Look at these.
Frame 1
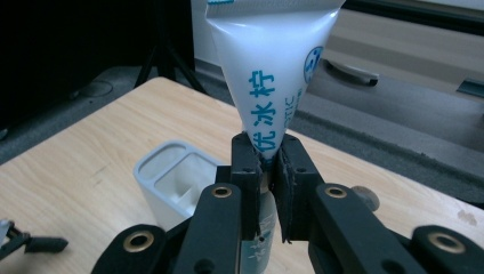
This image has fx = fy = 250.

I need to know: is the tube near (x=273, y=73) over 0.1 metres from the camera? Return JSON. {"result": false}
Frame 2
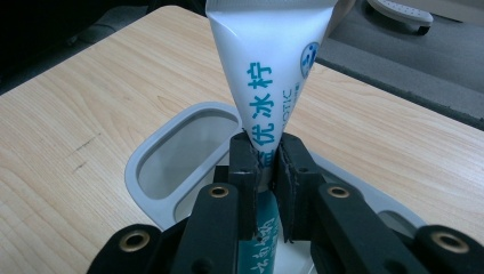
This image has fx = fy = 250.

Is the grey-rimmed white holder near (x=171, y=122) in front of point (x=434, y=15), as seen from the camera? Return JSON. {"result": true}
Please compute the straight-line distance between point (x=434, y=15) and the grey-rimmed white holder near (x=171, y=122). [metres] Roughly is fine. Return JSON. {"result_m": 2.0}
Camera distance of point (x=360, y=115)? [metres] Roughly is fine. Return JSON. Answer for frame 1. {"result_m": 1.5}
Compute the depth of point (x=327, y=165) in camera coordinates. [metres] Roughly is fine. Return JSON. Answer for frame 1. {"result_m": 0.5}
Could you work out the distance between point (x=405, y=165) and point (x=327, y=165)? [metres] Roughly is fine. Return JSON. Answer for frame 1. {"result_m": 1.0}
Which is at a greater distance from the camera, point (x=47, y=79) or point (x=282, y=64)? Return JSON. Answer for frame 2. {"result": "point (x=47, y=79)"}
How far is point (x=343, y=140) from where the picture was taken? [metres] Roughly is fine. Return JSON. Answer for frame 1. {"result_m": 1.4}
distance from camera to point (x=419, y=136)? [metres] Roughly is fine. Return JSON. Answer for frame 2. {"result_m": 0.3}
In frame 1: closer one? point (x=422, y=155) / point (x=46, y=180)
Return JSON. {"result": "point (x=46, y=180)"}
